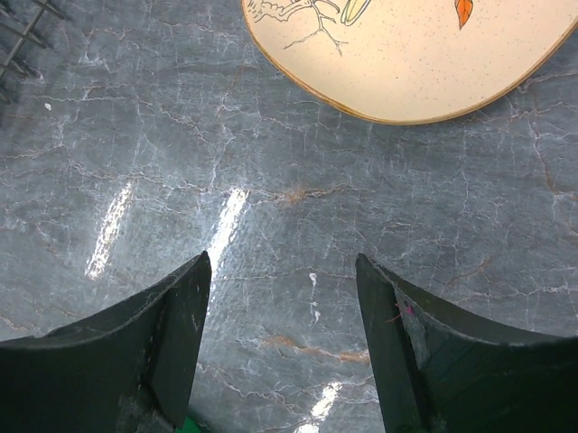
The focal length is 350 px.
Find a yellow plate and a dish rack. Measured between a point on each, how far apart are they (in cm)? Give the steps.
Yellow plate: pixel (406, 62), depth ≈ 21.2 cm
Dish rack: pixel (23, 29), depth ≈ 30.8 cm
Gap across the image ≈ 31.3 cm
Depth gap = 30.8 - 21.2 = 9.6 cm
Distance = √(gap across the image² + depth gap²) = √(31.3² + 9.6²) = 32.7 cm
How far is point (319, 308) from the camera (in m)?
0.234
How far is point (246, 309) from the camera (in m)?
0.247
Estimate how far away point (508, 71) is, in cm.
18.7
